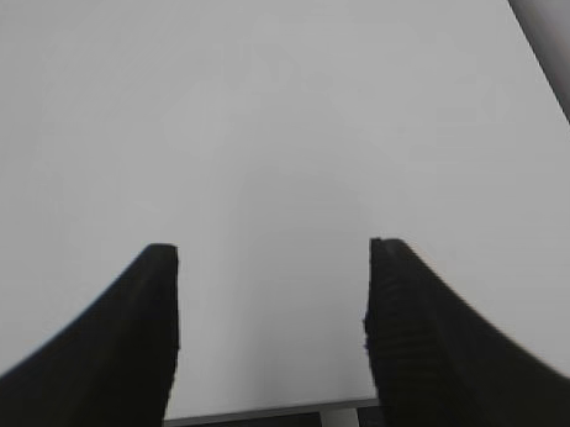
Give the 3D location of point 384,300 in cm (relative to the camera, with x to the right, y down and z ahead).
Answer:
(1.7, 1.5, 10.8)

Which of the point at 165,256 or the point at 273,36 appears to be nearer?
the point at 165,256

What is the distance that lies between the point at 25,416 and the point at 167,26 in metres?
0.481

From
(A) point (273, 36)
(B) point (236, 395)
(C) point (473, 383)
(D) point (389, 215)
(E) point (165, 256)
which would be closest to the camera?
(C) point (473, 383)

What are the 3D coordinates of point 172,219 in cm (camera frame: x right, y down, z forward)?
(-7.7, 0.4, 41.5)

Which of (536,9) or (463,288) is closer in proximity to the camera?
(463,288)

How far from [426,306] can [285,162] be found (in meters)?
0.352

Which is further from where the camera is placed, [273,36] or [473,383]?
[273,36]

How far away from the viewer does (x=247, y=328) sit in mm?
379

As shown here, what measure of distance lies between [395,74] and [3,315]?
332mm

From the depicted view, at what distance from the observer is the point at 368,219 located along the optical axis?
1.369ft

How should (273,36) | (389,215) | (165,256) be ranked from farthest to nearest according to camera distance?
1. (273,36)
2. (389,215)
3. (165,256)

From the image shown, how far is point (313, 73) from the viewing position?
484 millimetres

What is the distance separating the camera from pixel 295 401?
14.11 inches

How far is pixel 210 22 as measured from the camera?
51.0 centimetres

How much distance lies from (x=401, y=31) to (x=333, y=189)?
17.4cm

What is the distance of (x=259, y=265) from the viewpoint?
399 mm

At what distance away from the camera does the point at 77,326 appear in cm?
8.8

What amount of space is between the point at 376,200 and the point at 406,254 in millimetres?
317

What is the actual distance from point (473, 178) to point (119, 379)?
38.7 centimetres

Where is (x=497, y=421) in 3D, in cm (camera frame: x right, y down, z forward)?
(2.2, 2.2, 6.6)

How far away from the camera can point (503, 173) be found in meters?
0.435

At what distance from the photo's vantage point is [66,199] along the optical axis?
1.378 ft
